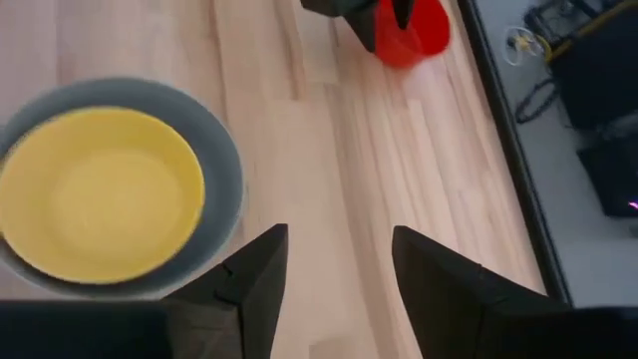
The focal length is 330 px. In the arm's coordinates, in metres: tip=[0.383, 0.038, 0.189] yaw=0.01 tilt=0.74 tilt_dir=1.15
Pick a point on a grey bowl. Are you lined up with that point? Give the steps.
Grey bowl: at (227, 179)
Going straight down, the gripper lands at: (246, 266)
Error right in the image ≈ -0.027 m
Error up in the image ≈ 0.065 m
Image right, in the arm's axes = (cos(yaw), sin(yaw)) = (cos(0.01), sin(0.01)) = (1.000, 0.010)
Image up, in the arm's axes = (-sin(yaw), cos(yaw)) = (-0.010, 1.000)
Move = error right · image right + error up · image up = -0.027 · (1.000, 0.010) + 0.065 · (-0.010, 1.000) = (-0.028, 0.065) m
Goal = tip + move = (0.383, 0.038) + (-0.028, 0.065) = (0.355, 0.103) m
Length of the move = √((-0.028)² + 0.065²) = 0.071 m
Lined up (within 0.02 m)? 0.071 ≥ 0.02, so no
